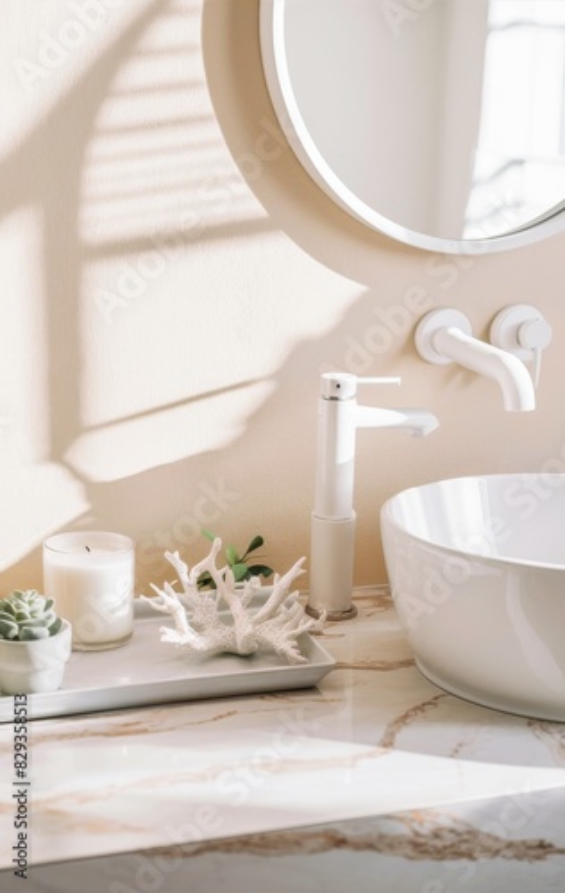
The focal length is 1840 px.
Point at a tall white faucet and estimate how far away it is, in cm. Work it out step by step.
Position in the image: (342, 486)
Opposite edges: (319, 615), (363, 379)
Size in the image = √((363 - 319)² + (615 - 379)²) = 240 px
True size ≈ 22.4 cm
Depth = focal length × true size / size in the image = 1840 × 22.4 / 240 = 171.7 cm
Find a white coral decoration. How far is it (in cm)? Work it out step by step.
Position in the image: (244, 618)
Opposite edges: (142, 597), (319, 629)
Size in the image = √((319 - 142)² + (629 - 597)²) = 180 px
True size ≈ 16.0 cm
Depth = focal length × true size / size in the image = 1840 × 16.0 / 180 = 163.6 cm
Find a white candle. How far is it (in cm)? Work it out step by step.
Position in the image: (92, 586)
Opposite edges: (75, 533), (109, 647)
Size in the image = √((109 - 75)² + (647 - 533)²) = 119 px
True size ≈ 10.4 cm
Depth = focal length × true size / size in the image = 1840 × 10.4 / 119 = 160.8 cm
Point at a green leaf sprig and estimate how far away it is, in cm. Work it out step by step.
Position in the image: (236, 561)
Opposite edges: (201, 574), (267, 565)
Size in the image = √((267 - 201)² + (574 - 565)²) = 67 px
True size ≈ 6.3 cm
Depth = focal length × true size / size in the image = 1840 × 6.3 / 67 = 173.0 cm
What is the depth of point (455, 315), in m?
1.810
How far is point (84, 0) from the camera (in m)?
1.629
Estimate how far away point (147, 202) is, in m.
1.684
